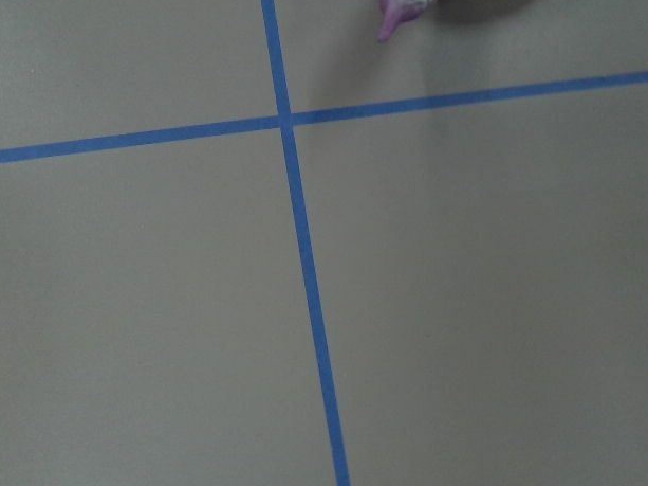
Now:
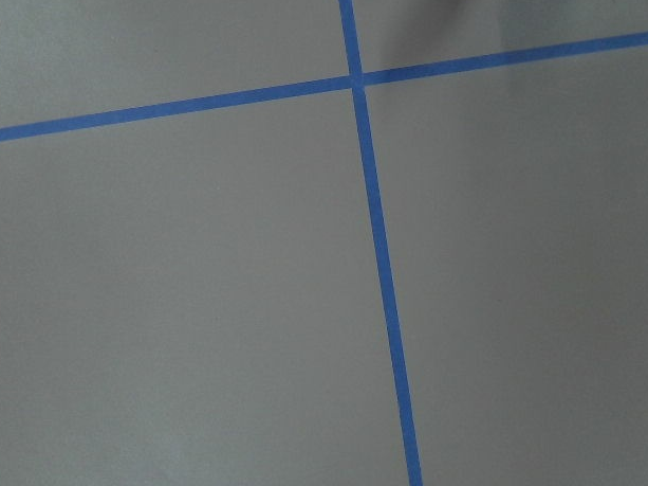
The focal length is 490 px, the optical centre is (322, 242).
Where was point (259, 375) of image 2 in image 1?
[185, 421]
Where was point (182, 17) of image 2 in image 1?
[107, 53]
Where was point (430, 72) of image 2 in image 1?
[357, 114]
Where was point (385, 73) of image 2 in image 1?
[313, 114]
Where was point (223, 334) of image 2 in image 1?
[147, 379]
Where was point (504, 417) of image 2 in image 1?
[435, 454]
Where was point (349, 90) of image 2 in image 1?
[277, 129]
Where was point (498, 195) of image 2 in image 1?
[424, 233]
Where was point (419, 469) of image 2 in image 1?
out of view
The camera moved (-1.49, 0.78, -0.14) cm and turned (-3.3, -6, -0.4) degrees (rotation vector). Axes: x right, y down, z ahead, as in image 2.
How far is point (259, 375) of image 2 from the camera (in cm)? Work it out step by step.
Match in image 1: (185, 421)
Lens distortion: small
With the camera's turn undone = (185, 421) rotated by (3.3, 6, 0.4) degrees = (240, 385)
Parallax in x = 240 - 259 = -19 px
Pixels from centre = 240 - 322 = -82 px
Depth = (focal length * move right - pixels from centre * move ahead) / parallax = (490 * (-1.49) - (-82) * (-0.14)) / (-19) = (-730.1 - 11.48) / (-19) = -741.58 / (-19) = 39.0 cm
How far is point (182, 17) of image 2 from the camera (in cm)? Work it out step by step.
Match in image 1: (107, 53)
Lens distortion: small
With the camera's turn undone = (107, 53) rotated by (3.3, 6, 0.4) degrees = (163, 27)
Parallax in x = 163 - 182 = -19 px
Pixels from centre = 163 - 322 = -159 px
Depth = (focal length * move right - pixels from centre * move ahead) / parallax = (490 * (-1.49) - (-159) * (-0.14)) / (-19) = (-730.1 - 22.26) / (-19) = -752.36 / (-19) = 39.6 cm
